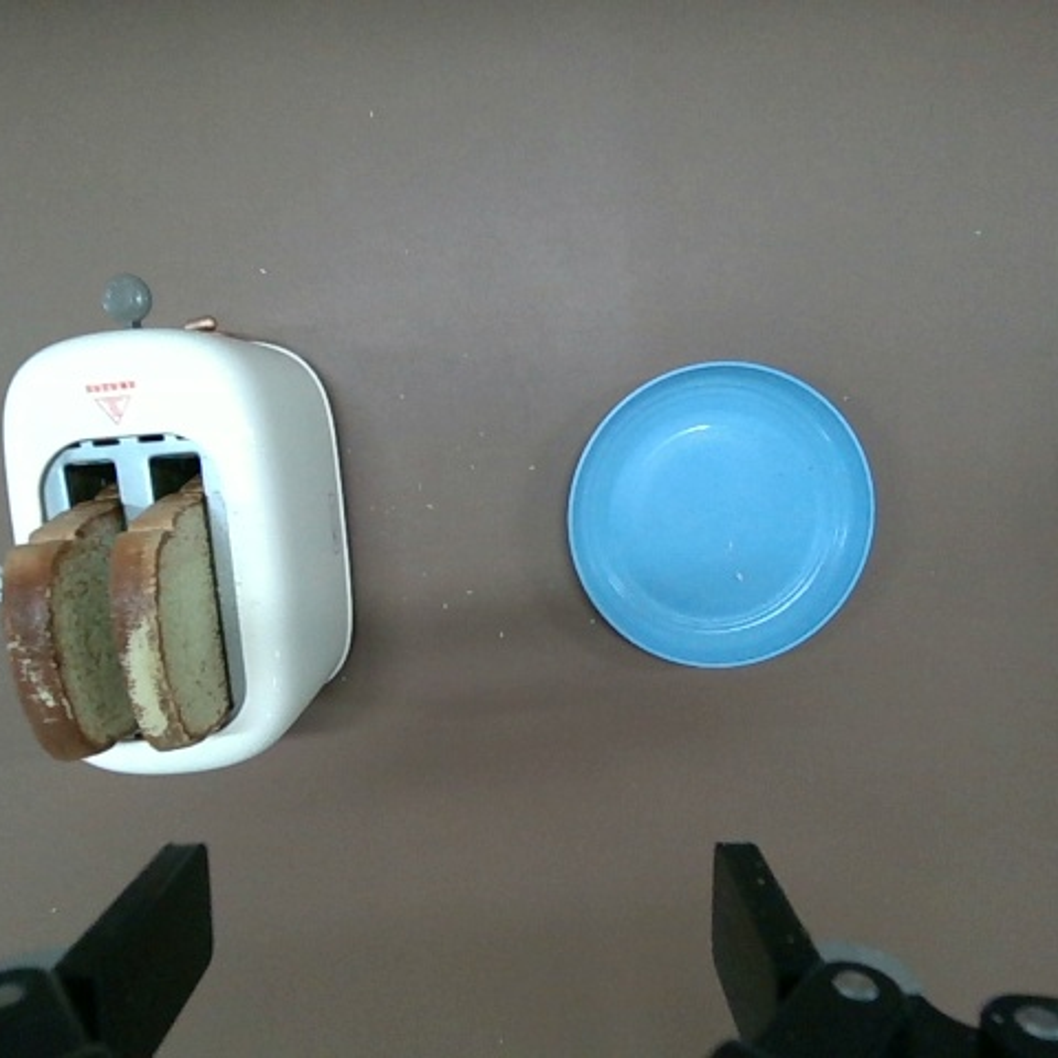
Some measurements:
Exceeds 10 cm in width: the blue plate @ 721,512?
Yep
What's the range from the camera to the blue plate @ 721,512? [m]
0.564 m or so.
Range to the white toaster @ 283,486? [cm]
About 43.3 cm from the camera.
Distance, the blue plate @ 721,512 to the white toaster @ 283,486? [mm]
Estimated: 286 mm.
